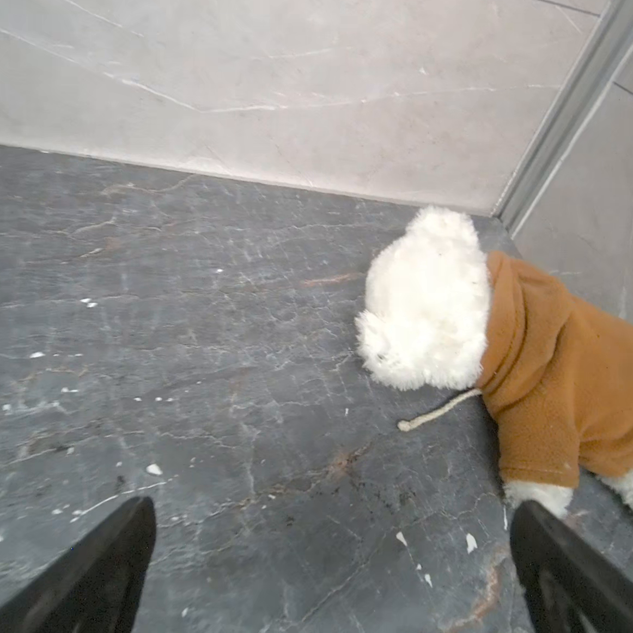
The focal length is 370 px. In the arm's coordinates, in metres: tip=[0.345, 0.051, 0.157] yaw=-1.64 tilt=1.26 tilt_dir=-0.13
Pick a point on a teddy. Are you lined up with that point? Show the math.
Teddy: at (541, 364)
Going straight down, the gripper lands at: (277, 610)
Offset right in the image ~ 0.156 m
Offset up in the image ~ 0.114 m
Image right, in the arm's axes = (cos(yaw), sin(yaw)) = (cos(-1.64), sin(-1.64)) = (-0.069, -0.998)
Image up, in the arm's axes = (-sin(yaw), cos(yaw)) = (0.998, -0.069)
Move = offset right * image right + offset up * image up = 0.156 * (-0.069, -0.998) + 0.114 * (0.998, -0.069) = (0.103, -0.164) m
Target = tip + move = (0.345, 0.051) + (0.103, -0.164) = (0.448, -0.113) m
Length of the move = sqrt(0.103**2 + (-0.164)**2) = 0.194 m
Lined up (within 0.02 m)? 0.194 >= 0.02, so no
